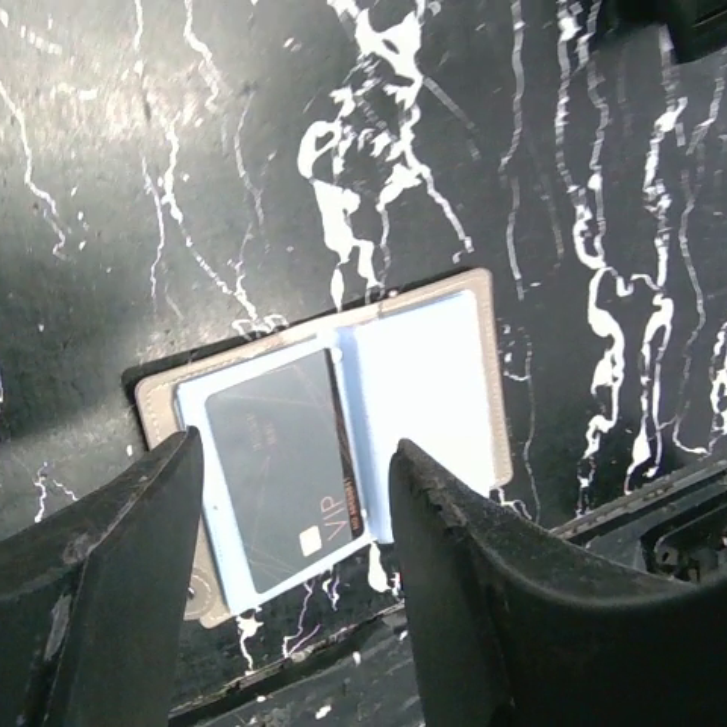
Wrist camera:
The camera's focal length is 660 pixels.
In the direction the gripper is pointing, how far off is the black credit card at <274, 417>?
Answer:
5.9 centimetres.
